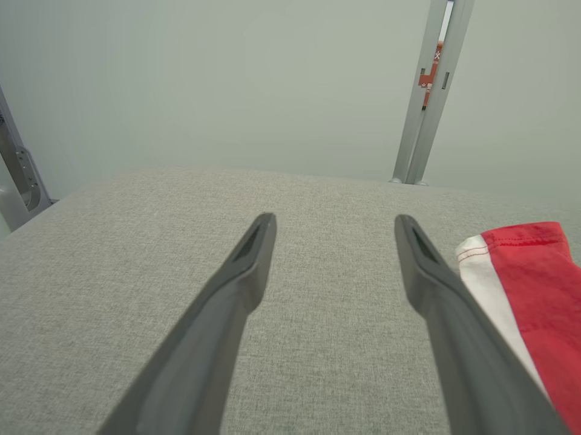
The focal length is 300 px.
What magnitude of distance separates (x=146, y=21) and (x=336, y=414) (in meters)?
0.752

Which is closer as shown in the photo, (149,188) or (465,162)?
(149,188)

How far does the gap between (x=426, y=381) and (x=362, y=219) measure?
0.590 feet

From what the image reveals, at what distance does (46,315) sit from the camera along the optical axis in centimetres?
23.4

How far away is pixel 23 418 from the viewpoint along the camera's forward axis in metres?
0.177

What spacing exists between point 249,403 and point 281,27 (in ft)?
2.088

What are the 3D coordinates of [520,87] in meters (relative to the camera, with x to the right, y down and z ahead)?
(0.493, -0.279, 0.568)

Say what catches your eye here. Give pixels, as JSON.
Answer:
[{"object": "garment", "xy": [571, 313]}]

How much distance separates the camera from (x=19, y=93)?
73.9cm

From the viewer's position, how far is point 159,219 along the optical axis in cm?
33.2

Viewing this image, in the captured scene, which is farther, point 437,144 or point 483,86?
point 437,144

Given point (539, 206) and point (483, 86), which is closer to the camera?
point (539, 206)

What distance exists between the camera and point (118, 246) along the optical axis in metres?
0.298

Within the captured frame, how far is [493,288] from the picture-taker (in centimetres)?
21.5

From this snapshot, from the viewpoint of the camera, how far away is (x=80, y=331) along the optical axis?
8.72 inches

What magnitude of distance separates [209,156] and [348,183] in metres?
0.463

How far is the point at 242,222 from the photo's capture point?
32.3cm

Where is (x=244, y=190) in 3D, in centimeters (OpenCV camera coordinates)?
(-5.8, -3.5, 39.0)
